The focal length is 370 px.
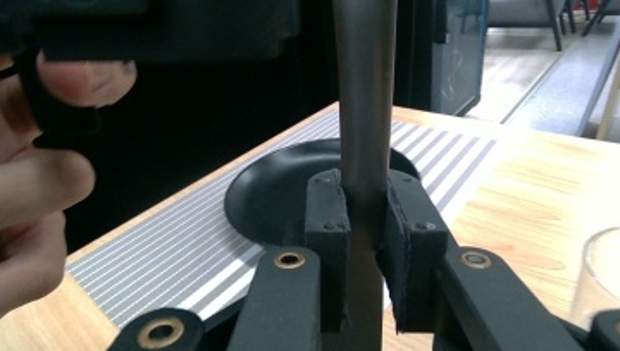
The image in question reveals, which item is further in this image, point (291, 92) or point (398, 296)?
point (291, 92)

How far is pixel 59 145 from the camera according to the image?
37.12 inches

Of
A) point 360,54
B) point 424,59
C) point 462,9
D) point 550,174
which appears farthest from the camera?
point 462,9

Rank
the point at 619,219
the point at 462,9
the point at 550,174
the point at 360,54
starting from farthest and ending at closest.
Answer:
the point at 462,9
the point at 550,174
the point at 619,219
the point at 360,54

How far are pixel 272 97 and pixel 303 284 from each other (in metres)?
1.419

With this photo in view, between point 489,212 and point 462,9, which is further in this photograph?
point 462,9

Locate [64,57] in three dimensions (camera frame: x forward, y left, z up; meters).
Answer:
(0.065, 0.041, 0.020)

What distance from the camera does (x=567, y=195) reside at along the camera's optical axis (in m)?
0.372

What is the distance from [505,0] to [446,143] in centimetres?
292.4

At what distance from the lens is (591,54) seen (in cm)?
261.0

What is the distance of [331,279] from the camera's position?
79 millimetres

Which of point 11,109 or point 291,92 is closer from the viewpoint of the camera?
point 11,109

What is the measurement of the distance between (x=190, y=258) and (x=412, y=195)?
33.2cm

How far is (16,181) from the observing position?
0.111 meters

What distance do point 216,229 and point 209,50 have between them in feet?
1.210

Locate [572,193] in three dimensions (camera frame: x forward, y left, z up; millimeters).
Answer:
(373, -274, -19)

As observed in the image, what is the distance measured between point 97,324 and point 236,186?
18.6 centimetres

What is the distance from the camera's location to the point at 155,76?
42.50 inches

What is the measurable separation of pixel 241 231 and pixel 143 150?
0.859 metres

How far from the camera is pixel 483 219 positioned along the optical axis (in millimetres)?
360

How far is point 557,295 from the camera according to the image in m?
0.275

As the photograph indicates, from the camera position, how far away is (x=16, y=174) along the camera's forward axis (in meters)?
0.112

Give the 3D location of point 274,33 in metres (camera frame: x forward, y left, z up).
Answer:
(0.067, 0.006, 0.025)
